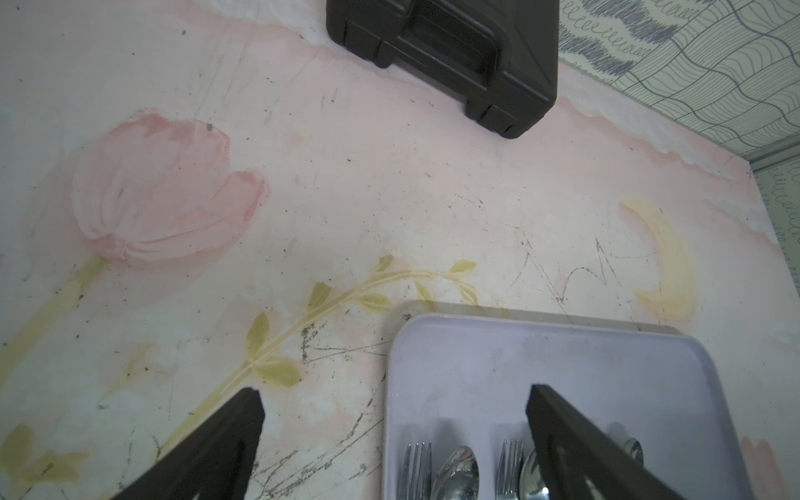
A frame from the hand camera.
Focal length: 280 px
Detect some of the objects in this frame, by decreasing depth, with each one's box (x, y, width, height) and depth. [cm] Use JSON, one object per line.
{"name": "black plastic case", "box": [326, 0, 232, 138], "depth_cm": 26.4}
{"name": "light purple tray", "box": [382, 314, 371, 186], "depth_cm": 22.1}
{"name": "metal fork", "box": [496, 439, 27, 61], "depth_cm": 21.5}
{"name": "metal fork", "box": [398, 442, 34, 58], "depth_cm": 19.0}
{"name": "metal spoon", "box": [430, 446, 49, 54], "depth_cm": 18.5}

